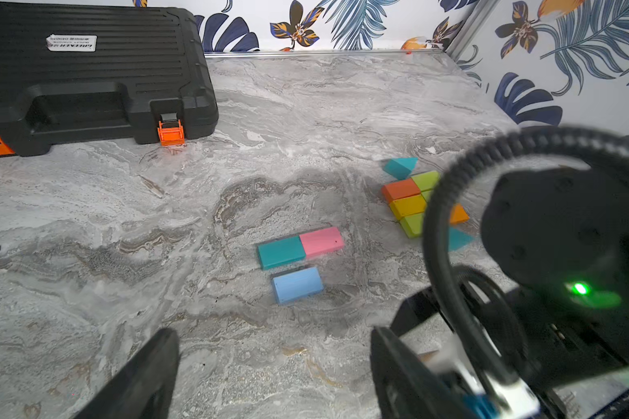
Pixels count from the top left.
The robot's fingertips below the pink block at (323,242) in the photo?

yes

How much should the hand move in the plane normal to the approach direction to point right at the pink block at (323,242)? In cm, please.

6.6 centimetres right, 14.3 centimetres down

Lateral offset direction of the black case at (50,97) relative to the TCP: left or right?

left

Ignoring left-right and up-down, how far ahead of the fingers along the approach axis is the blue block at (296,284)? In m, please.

around 0.199 metres

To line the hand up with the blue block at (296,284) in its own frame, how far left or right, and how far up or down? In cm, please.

2.7 centimetres right, 17.2 centimetres down

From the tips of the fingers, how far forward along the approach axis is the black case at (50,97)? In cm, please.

around 32.1 centimetres

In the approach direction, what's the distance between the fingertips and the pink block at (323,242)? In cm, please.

around 24.4 centimetres

